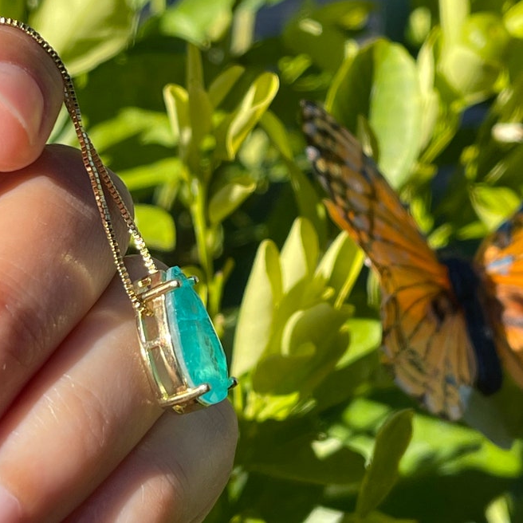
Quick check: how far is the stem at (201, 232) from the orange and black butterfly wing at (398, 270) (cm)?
3.9

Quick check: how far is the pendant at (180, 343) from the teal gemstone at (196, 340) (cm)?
0.2

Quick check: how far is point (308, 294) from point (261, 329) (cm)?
0.9

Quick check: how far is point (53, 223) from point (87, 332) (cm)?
1.5

